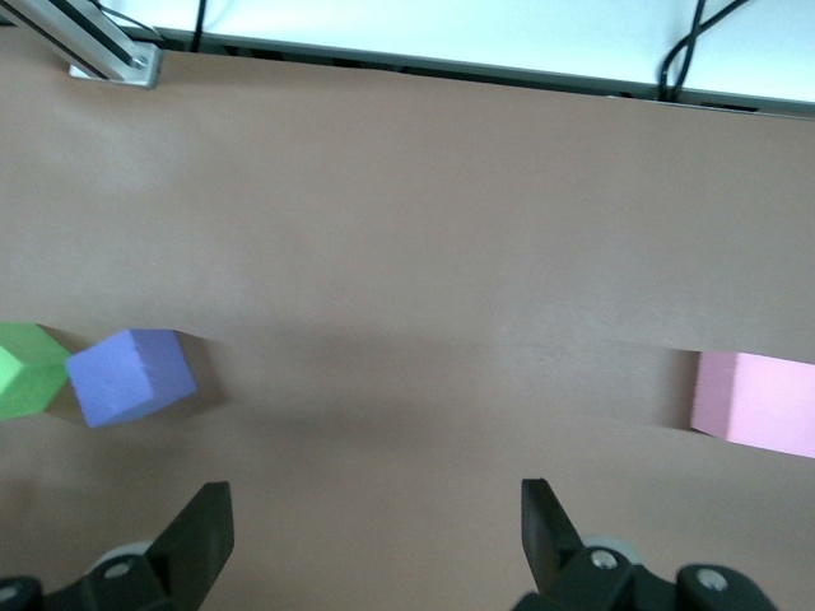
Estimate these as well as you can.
**Question:** Would choosing the pink block at (754, 400) be an error if the request was for whichever of the pink block at (754, 400) and the green block at (32, 357) is further left in the image?
A: no
B: yes
**Answer:** B

**Question:** If this shot were printed on clear film and looked at from the front, would the pink block at (754, 400) appear on the right or left of the purple block at (134, 374)?
A: right
B: left
**Answer:** A

